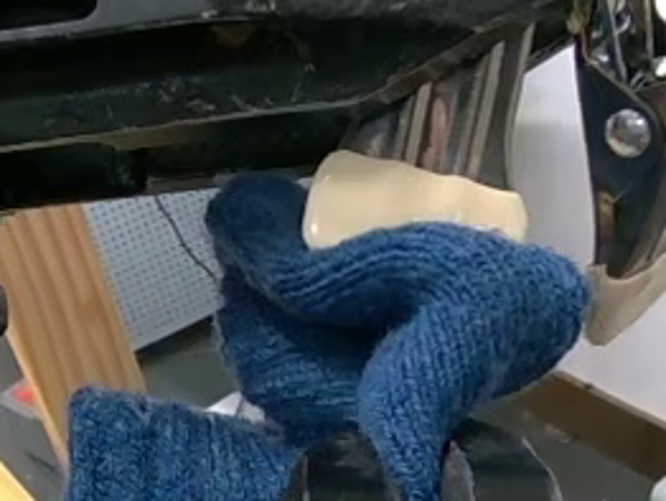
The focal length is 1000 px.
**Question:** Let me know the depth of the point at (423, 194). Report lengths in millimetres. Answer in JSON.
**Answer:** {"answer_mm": 100}

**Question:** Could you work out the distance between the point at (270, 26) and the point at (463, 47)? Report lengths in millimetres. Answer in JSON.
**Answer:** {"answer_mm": 19}

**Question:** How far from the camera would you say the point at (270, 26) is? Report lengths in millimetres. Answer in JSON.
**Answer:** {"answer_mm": 90}

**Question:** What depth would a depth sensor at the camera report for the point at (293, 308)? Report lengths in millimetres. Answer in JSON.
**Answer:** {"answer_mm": 106}

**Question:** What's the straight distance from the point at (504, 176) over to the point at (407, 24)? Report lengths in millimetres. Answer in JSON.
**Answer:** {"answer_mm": 20}

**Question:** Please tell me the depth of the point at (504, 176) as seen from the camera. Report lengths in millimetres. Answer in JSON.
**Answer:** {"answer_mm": 102}

